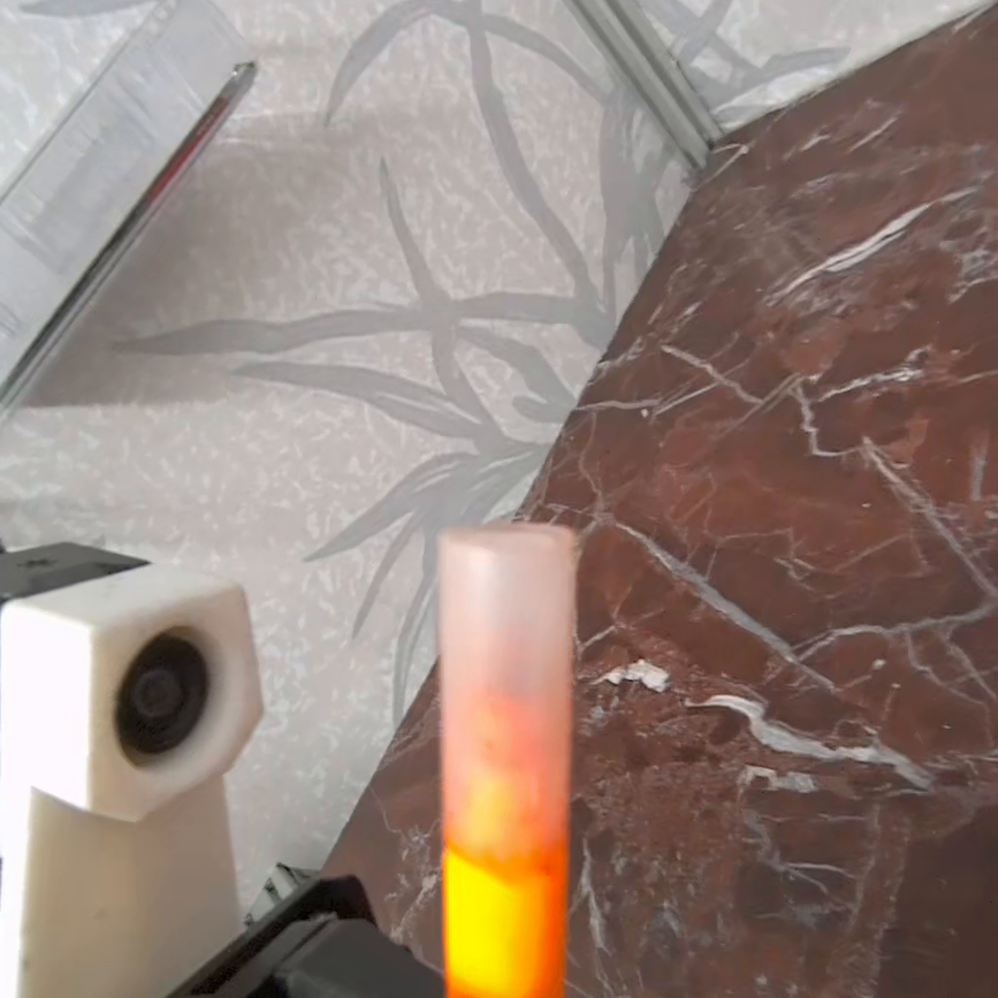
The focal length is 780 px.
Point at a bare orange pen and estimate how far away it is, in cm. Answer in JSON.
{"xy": [508, 568], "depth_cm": 8.3}
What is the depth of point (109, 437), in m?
0.550
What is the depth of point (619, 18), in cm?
66.9
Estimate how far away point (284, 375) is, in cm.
60.2
